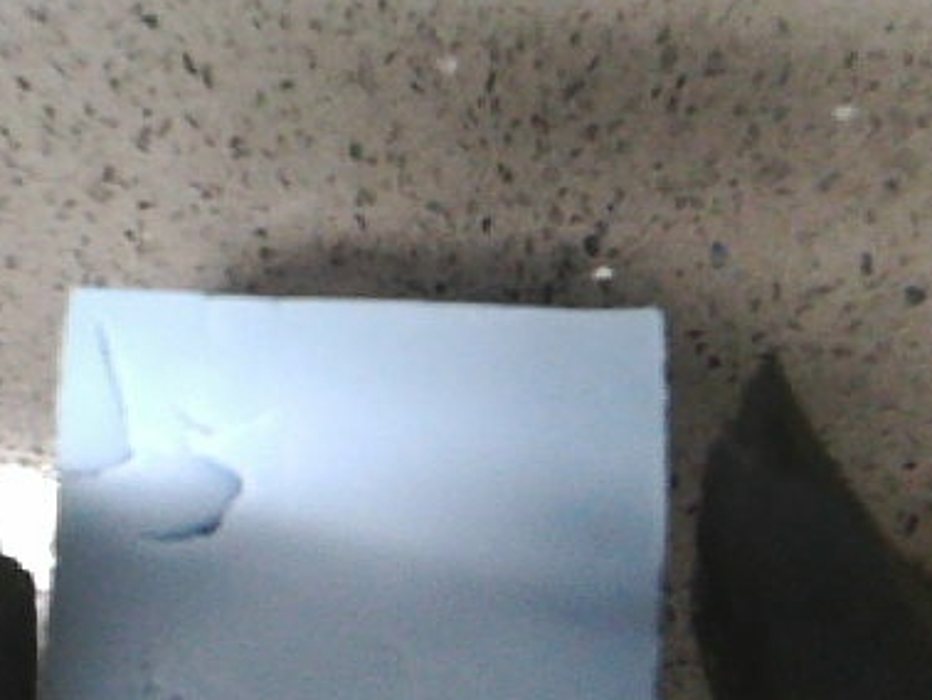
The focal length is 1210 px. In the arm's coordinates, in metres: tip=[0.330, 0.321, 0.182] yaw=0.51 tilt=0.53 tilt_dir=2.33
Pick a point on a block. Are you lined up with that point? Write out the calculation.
Block: pixel (388, 693)
Where the gripper would land: (361, 551)
Offset right in the image ≈ 0.003 m
Offset up in the image ≈ -0.012 m
Image right, in the arm's axes = (cos(yaw), sin(yaw)) = (cos(0.51), sin(0.51)) = (0.873, 0.488)
Image up, in the arm's axes = (-sin(yaw), cos(yaw)) = (-0.488, 0.873)
Move = offset right × image right + offset up × image up = 0.003 × (0.873, 0.488) + (-0.012) × (-0.488, 0.873) = (0.008, -0.009) m
Target = tip + move = (0.330, 0.321) + (0.008, -0.009) = (0.338, 0.312) m
Distance to move = √(0.008² + (-0.009)²) = 0.012 m
Lined up (within 0.02 m)? 0.012 < 0.02, so yes
